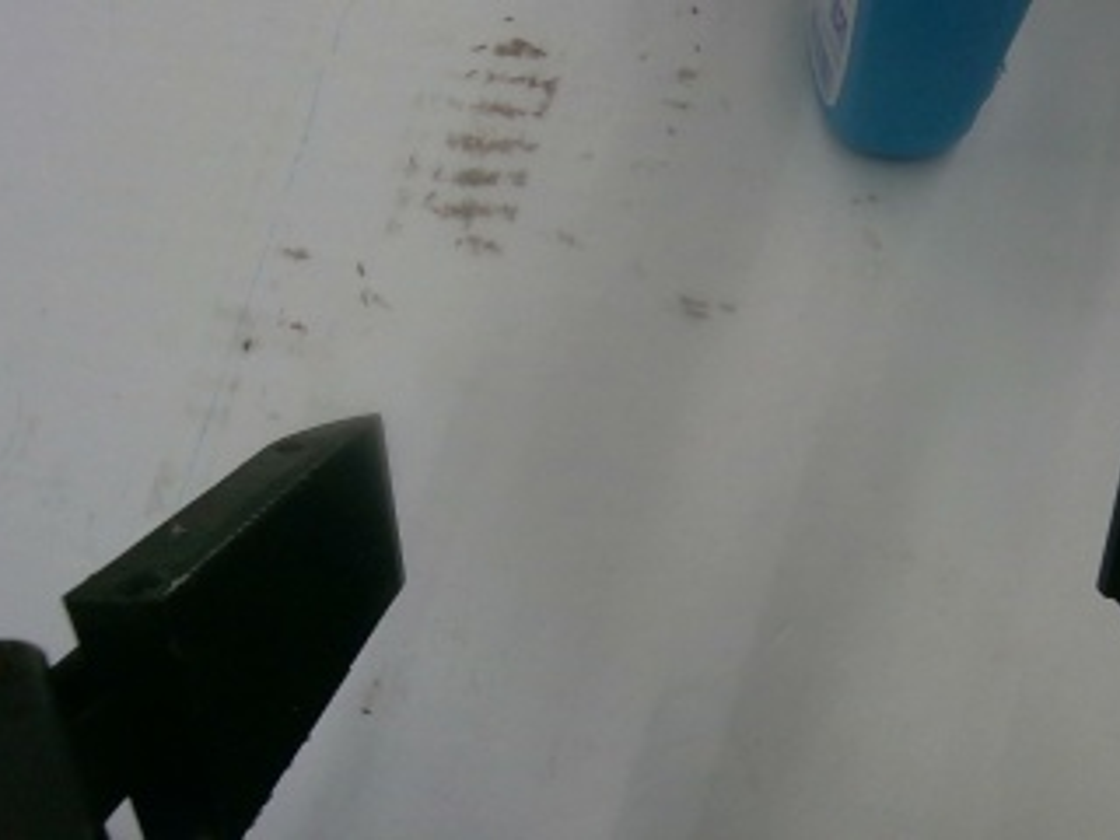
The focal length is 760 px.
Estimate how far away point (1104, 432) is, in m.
0.202
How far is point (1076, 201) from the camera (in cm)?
21.4
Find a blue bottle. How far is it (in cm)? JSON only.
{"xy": [904, 54], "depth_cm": 17.7}
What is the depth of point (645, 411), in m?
0.214
